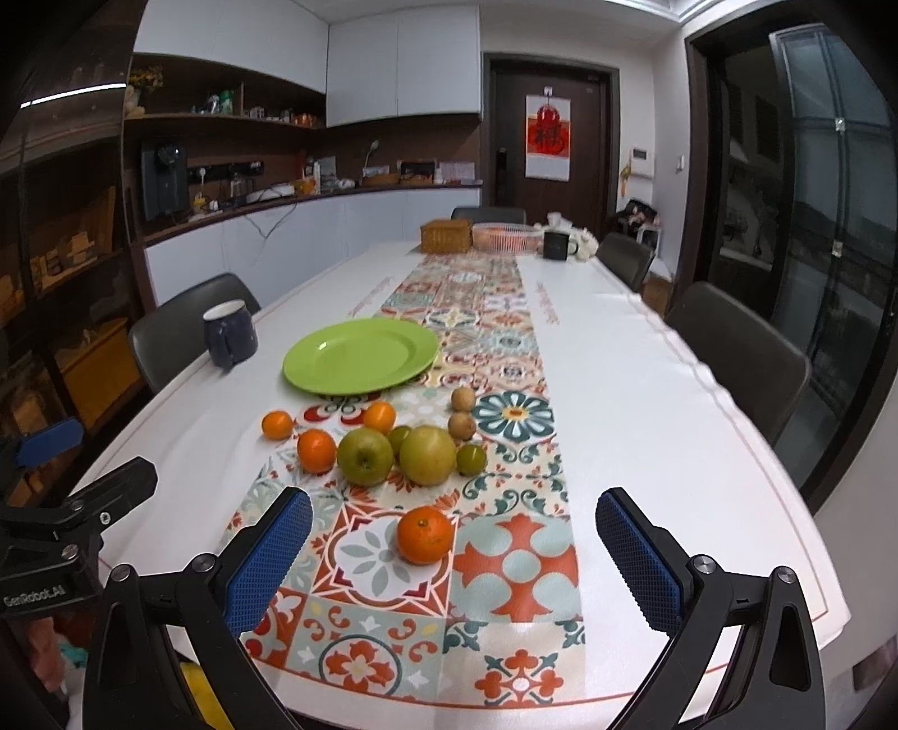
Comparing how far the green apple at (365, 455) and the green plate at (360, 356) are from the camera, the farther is the green plate.
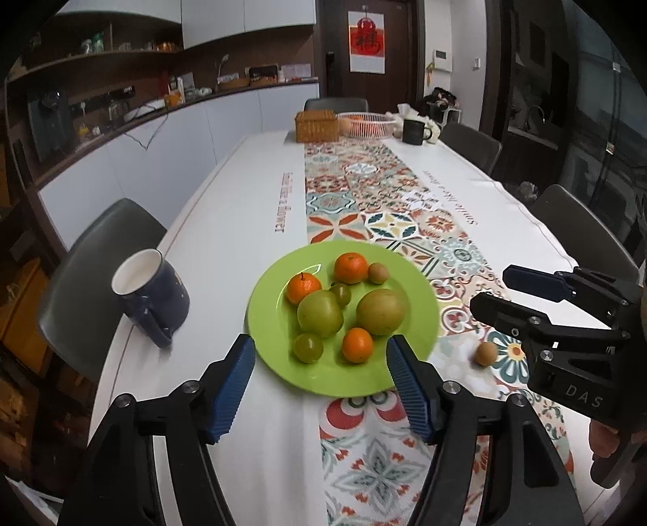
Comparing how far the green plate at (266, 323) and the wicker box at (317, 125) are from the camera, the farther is the wicker box.
